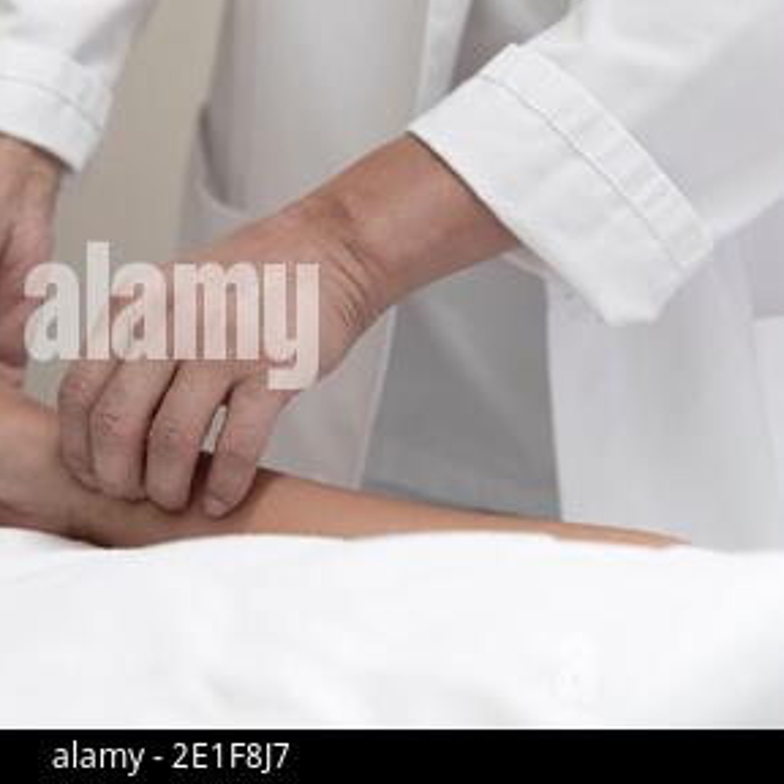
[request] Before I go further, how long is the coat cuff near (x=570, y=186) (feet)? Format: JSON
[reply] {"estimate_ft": 0.4}
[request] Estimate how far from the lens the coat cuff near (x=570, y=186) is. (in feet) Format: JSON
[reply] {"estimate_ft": 4.4}
